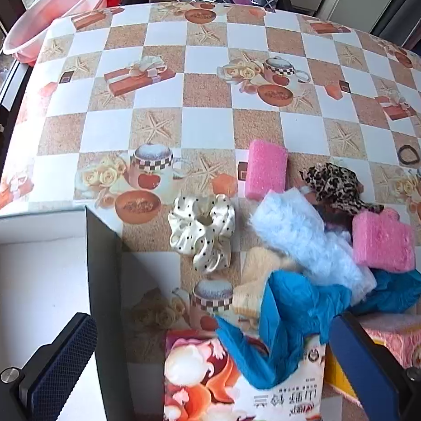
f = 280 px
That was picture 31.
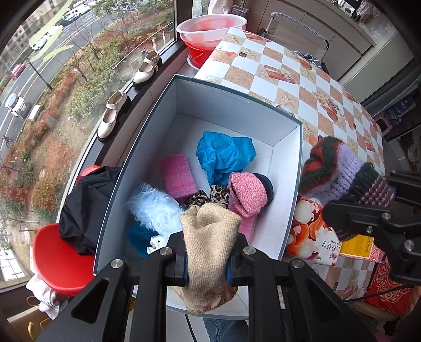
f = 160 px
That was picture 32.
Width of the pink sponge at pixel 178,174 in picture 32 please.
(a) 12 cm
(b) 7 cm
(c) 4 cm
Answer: (c) 4 cm
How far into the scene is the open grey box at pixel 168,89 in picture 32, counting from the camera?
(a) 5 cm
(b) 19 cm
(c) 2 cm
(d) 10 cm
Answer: (b) 19 cm
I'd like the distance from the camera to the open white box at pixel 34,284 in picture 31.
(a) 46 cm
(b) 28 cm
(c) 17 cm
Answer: (b) 28 cm
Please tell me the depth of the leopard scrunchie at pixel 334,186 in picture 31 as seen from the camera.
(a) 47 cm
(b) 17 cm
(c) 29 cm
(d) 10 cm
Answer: (c) 29 cm
